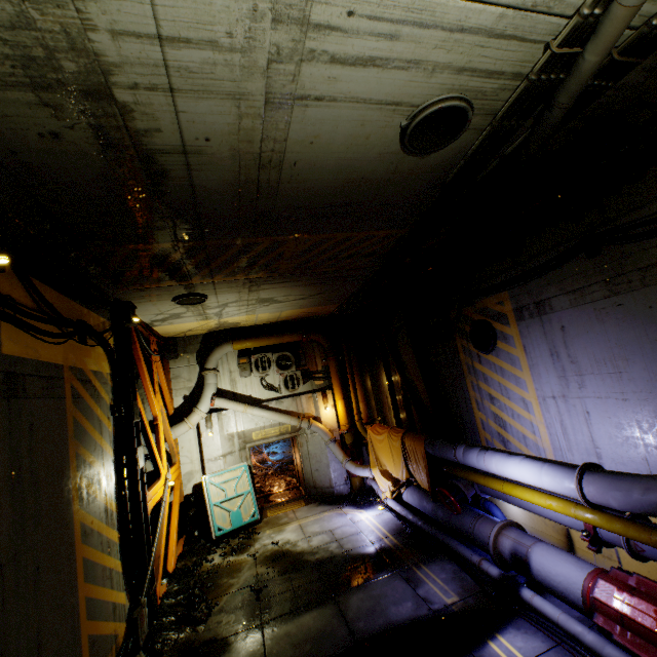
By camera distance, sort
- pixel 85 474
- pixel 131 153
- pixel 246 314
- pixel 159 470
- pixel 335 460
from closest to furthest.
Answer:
pixel 131 153, pixel 85 474, pixel 159 470, pixel 246 314, pixel 335 460

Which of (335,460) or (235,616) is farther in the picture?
(335,460)

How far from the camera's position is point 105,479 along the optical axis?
5551 mm

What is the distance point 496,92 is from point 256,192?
3076 millimetres

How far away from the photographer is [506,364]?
740cm

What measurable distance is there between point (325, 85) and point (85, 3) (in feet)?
6.05

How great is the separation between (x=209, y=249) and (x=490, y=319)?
6297 mm

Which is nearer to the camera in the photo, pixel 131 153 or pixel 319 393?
pixel 131 153

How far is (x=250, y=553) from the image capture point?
9469mm

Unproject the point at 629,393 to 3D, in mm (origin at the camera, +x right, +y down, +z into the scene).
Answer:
(4718, 1021, 5145)

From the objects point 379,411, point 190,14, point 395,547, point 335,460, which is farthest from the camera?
point 379,411

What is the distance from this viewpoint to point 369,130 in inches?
150

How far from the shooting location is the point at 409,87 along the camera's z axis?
331 centimetres

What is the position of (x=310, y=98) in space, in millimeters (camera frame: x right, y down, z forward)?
(-176, -2254, 3213)

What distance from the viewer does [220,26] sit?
2447 mm

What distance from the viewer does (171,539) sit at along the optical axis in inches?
380

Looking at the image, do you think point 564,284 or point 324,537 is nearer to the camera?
point 564,284

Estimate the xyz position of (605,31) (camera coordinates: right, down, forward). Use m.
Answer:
(2.39, -2.56, 2.83)

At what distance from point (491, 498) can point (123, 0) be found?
1067 centimetres

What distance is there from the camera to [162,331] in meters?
11.4

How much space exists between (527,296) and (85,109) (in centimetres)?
733

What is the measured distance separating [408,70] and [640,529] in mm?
6201

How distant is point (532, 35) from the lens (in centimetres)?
300
